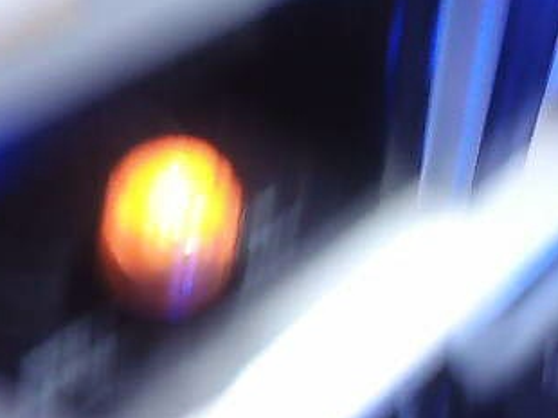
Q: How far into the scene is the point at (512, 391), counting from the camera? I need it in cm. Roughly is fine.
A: 74 centimeters
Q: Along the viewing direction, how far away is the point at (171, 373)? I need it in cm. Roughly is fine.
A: 47 centimeters
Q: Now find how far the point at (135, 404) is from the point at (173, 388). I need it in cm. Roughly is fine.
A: 2 centimeters
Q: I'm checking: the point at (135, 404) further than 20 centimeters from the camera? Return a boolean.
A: true
